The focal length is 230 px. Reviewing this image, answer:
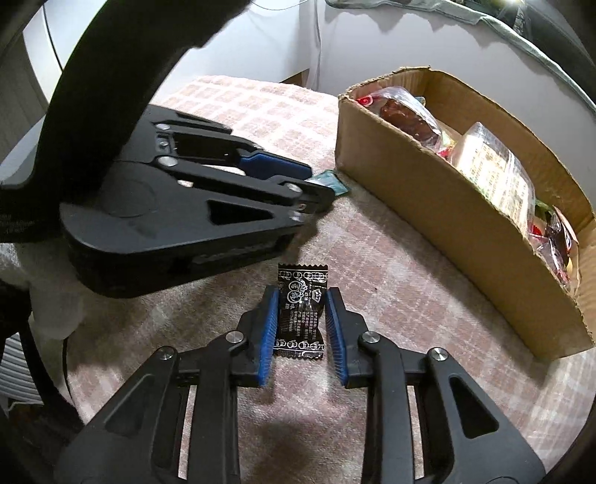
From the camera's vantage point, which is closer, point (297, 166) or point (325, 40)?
point (297, 166)

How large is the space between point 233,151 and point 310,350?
0.400 feet

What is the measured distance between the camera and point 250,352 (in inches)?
2.82

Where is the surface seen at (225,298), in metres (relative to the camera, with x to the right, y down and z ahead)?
(-0.043, 0.037, 0.128)

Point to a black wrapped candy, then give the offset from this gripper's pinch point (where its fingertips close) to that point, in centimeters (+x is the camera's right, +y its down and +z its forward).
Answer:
(302,311), offset (0.1, 0.3, -1.4)

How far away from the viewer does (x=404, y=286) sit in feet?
0.418

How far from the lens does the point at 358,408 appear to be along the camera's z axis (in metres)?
0.093

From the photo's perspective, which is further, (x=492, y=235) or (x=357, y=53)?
(x=357, y=53)

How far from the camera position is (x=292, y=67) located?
540 millimetres

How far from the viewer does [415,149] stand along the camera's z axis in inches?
3.91

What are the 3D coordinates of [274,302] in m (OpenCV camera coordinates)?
(-0.011, 0.032, 0.106)

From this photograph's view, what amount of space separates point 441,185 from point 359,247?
64 mm

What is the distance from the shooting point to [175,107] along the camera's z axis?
26.1 centimetres

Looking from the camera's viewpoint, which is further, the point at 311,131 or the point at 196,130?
the point at 311,131

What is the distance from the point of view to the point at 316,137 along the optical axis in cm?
19.7

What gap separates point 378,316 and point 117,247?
0.125 meters

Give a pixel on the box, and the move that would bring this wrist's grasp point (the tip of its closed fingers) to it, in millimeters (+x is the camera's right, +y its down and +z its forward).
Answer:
(466, 223), offset (89, -43, -29)

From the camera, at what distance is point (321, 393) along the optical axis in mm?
99

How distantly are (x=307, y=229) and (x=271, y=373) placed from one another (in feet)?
0.298
